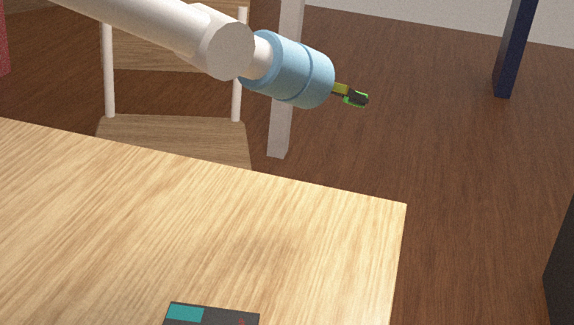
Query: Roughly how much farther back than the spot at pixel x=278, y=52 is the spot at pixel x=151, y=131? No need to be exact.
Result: ~1.19 m
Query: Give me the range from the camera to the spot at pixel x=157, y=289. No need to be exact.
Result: ~0.76 m
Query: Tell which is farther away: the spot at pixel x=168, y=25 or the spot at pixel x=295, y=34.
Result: The spot at pixel x=295, y=34
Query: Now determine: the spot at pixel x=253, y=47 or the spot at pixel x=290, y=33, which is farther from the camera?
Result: The spot at pixel x=290, y=33
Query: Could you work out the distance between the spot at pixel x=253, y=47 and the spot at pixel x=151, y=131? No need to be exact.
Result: ~1.29 m
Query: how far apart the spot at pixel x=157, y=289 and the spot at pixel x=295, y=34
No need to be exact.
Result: ~1.82 m
